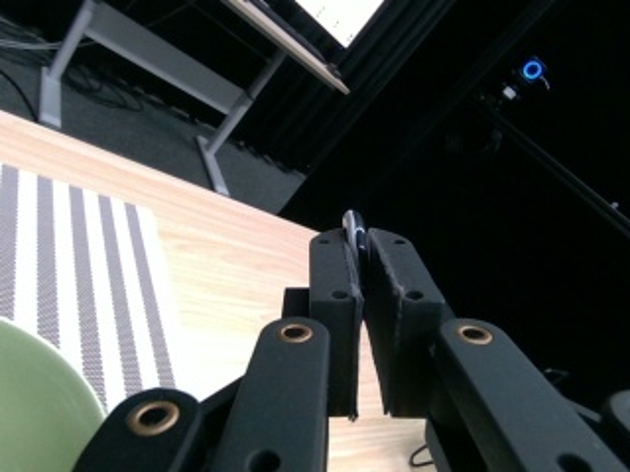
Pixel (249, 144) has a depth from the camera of 261.5 centimeters.
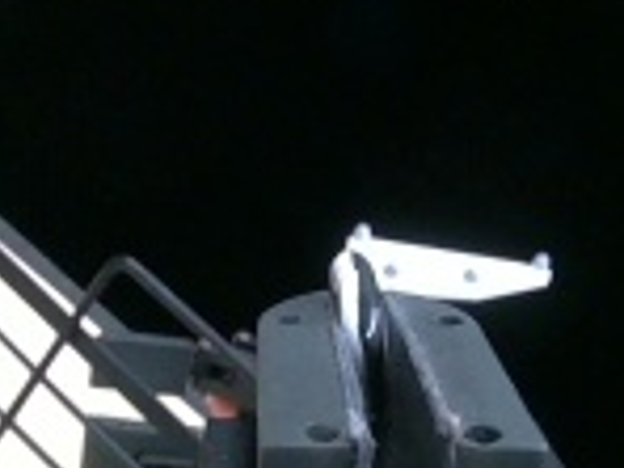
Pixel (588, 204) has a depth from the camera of 115.6 centimeters.
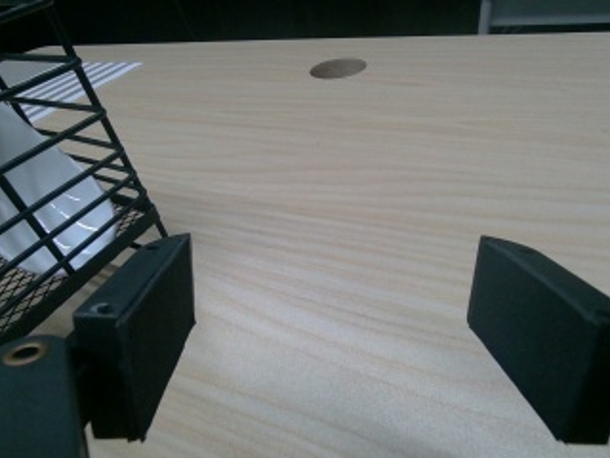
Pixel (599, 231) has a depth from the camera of 17.3 centimeters.
